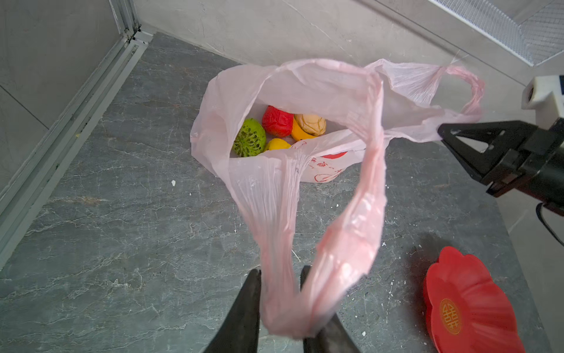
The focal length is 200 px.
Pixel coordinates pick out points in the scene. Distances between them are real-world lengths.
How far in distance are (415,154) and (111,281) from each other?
2.488 feet

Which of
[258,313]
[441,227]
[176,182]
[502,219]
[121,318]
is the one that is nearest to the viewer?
[258,313]

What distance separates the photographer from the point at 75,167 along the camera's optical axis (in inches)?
12.18

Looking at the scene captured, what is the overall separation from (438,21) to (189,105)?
556 mm

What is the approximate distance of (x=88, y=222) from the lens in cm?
28.9

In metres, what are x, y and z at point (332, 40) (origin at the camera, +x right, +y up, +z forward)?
(0.121, 0.282, 0.469)

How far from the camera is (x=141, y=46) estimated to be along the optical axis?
442 millimetres

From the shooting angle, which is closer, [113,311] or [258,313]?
[258,313]

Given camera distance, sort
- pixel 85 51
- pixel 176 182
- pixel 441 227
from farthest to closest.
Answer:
pixel 441 227 > pixel 85 51 > pixel 176 182

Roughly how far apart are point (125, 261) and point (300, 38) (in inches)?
20.93

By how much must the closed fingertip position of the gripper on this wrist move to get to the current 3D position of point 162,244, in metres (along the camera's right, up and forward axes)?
(-0.186, -0.061, 0.214)

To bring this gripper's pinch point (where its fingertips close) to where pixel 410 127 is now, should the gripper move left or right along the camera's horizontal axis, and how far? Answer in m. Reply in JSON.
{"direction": "right", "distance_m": 0.193}

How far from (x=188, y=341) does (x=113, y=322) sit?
98mm

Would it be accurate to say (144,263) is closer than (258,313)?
No

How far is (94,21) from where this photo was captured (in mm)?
396

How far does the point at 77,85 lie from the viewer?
1.297 ft

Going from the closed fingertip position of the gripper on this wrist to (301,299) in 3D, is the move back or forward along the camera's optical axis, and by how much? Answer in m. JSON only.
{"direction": "back", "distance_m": 0.027}

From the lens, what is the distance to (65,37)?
0.347 m

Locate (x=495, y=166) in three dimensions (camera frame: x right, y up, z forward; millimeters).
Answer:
(249, 2, 229)

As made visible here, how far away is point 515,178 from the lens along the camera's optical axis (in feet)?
0.741

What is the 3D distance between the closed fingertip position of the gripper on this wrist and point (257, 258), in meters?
0.275

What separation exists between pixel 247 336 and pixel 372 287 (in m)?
0.423

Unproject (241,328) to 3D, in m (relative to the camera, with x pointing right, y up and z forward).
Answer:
(-0.013, -0.050, 0.066)

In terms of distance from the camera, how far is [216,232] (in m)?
0.340

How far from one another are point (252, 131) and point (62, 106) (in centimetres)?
36.5

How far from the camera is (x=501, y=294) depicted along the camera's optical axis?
0.439 metres

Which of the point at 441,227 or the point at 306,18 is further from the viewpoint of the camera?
the point at 441,227
